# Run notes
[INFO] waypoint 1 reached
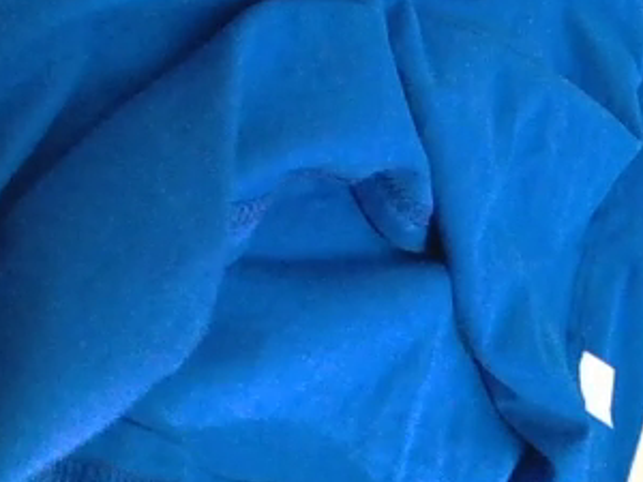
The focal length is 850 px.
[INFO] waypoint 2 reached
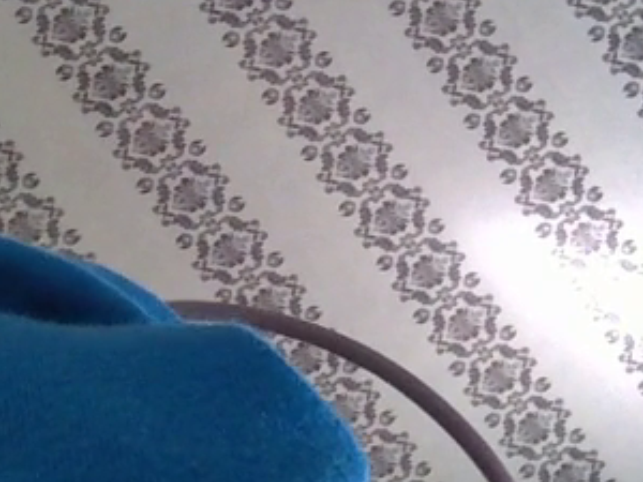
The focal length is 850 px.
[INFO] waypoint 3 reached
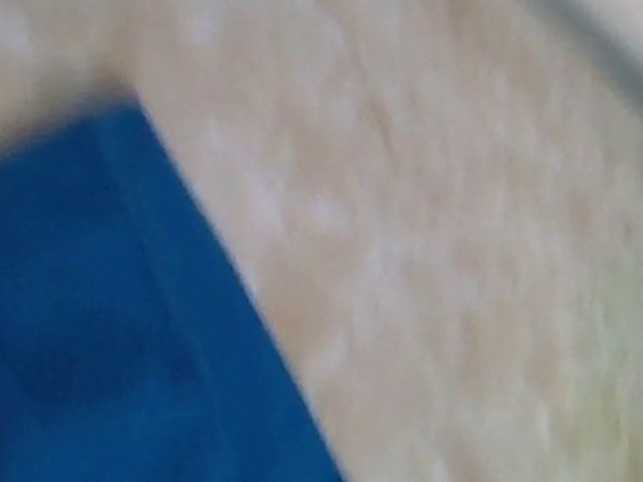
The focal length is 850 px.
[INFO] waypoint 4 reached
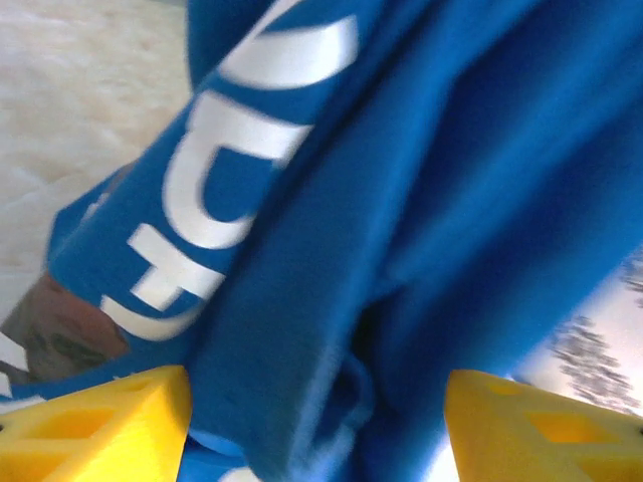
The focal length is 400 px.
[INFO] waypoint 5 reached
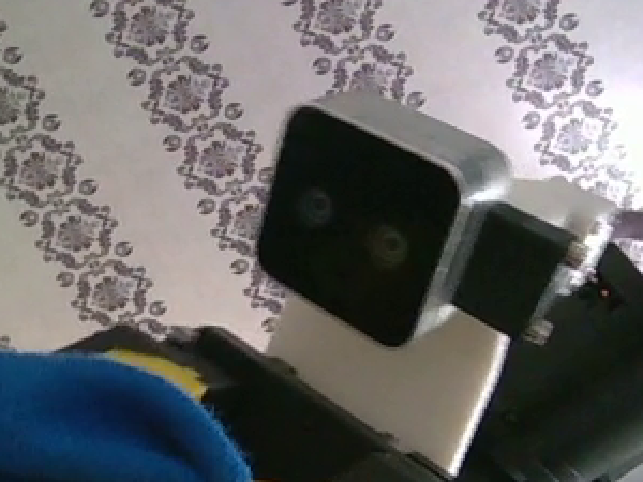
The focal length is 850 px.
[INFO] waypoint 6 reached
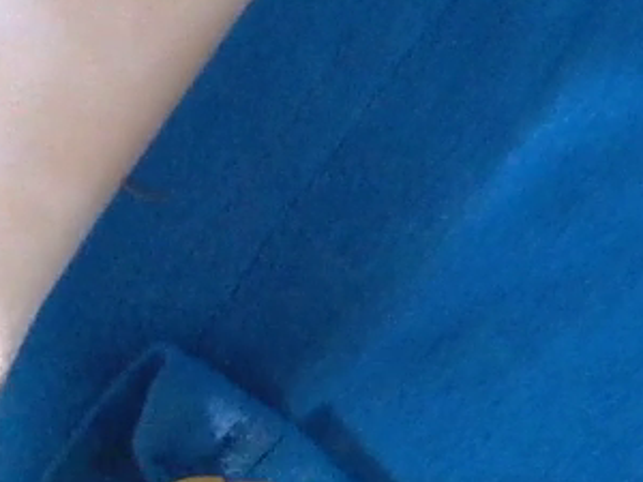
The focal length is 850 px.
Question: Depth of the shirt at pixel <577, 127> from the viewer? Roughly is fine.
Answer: 98 millimeters

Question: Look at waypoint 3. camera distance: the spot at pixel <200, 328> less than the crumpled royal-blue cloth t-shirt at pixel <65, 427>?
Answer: no

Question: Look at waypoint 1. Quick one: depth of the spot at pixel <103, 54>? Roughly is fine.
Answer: 182 millimeters

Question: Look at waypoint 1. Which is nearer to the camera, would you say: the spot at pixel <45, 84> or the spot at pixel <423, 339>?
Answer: the spot at pixel <45, 84>

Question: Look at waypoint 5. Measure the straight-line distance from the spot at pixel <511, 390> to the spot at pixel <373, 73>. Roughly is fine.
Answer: 469 millimeters

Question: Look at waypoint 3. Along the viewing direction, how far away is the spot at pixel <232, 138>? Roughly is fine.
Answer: 310 millimeters

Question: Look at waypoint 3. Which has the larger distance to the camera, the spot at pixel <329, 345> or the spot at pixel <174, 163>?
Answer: the spot at pixel <329, 345>

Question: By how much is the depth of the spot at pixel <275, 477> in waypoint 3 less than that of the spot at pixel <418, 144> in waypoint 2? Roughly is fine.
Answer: 461 millimeters

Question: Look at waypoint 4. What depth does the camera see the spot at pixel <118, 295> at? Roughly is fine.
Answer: 93 millimeters

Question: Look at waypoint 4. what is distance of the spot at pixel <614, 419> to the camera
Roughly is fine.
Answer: 67 millimeters

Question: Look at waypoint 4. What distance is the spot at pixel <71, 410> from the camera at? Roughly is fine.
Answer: 71 millimeters

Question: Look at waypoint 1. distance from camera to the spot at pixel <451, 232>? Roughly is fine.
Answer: 295 millimeters

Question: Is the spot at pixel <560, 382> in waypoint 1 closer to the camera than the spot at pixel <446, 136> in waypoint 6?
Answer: no

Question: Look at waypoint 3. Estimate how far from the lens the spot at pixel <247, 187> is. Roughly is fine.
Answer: 314 millimeters

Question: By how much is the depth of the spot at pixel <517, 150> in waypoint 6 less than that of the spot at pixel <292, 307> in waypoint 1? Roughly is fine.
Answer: 138 millimeters

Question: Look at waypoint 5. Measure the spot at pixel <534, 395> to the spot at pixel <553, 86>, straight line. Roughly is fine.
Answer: 508 millimeters

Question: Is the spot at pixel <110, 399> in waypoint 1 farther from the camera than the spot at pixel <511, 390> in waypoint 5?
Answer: no

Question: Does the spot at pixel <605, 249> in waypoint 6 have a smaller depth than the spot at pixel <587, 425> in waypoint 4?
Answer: no

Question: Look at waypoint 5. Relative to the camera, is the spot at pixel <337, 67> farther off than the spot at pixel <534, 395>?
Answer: yes

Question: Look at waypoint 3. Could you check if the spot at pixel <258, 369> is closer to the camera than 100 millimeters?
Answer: no

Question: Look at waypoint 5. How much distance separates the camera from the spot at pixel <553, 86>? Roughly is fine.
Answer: 705 millimeters

